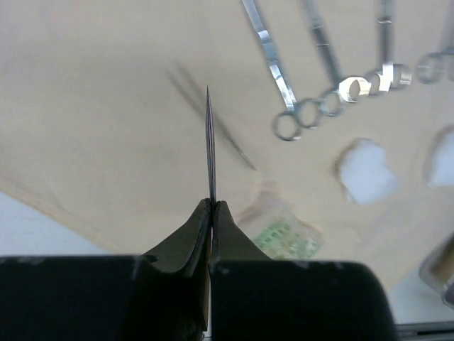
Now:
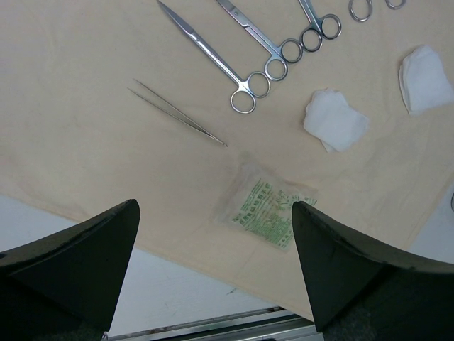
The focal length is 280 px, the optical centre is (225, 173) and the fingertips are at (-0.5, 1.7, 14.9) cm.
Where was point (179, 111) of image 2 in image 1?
[216, 116]
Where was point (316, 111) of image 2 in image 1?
[355, 160]
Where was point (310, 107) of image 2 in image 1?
[351, 155]
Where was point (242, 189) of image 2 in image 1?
[257, 221]
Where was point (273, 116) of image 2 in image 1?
[310, 151]
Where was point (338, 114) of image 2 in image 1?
[372, 168]
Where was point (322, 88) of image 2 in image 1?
[366, 137]
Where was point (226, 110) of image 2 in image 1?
[266, 130]
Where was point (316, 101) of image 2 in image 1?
[359, 151]
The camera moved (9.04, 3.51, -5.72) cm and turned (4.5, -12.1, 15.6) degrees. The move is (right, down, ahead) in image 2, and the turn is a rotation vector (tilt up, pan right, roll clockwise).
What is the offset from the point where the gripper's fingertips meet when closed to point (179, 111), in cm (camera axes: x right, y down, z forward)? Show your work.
Same point in image 1: (216, 116)
Lens distortion: small
Corrected for the turn = (216, 116) rotated by (-4.5, 12.1, -15.6) degrees = (263, 134)
Parallax in x = 263 − 179 = 84 px
Pixels from centre = 263 − 225 = 38 px
Depth = (focal length × move right − pixels from centre × move ahead) ÷ parallax = (280 × 9.04 − 38 × (-5.72)) ÷ 84 = (2531.2 − (-217.36)) ÷ 84 = 2748.56 ÷ 84 = 32.7 cm
Right of the camera = (x − centre x) × depth ÷ focal length = (179 − 225) × 32.7 ÷ 280 = -5.4 cm
Down from the camera = (y − centre y) × depth ÷ focal length = (111 − 173) × 32.7 ÷ 280 = -7.2 cm
From the fingertips = (right, down, depth) − fingertips = (-5.4, -7.2, 32.7) − (-0.5, 1.7, 14.9) = (-4.9, -8.9, 17.8) cm
Between the fingers? no
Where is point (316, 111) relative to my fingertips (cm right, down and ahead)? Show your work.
Same point in image 1: (355, 160)
Lens distortion: small
Corrected for the turn = (355, 160) rotated by (-4.5, 12.1, -15.6) degrees = (427, 134)
Parallax in x = 427 − 316 = 111 px
Pixels from centre = 427 − 225 = 202 px
Depth = (focal length × move right − pixels from centre × move ahead) ÷ parallax = (280 × 9.04 − 202 × (-5.72)) ÷ 111 = (2531.2 − (-1155.44)) ÷ 111 = 3686.64 ÷ 111 = 33.2 cm
Right of the camera = (x − centre x) × depth ÷ focal length = (316 − 225) × 33.2 ÷ 280 = 10.8 cm
Down from the camera = (y − centre y) × depth ÷ focal length = (111 − 173) × 33.2 ÷ 280 = -7.4 cm
From the fingertips = (right, down, depth) − fingertips = (10.8, -7.4, 33.2) − (-0.5, 1.7, 14.9) = (11.3, -9.1, 18.3) cm
Between the fingers? no
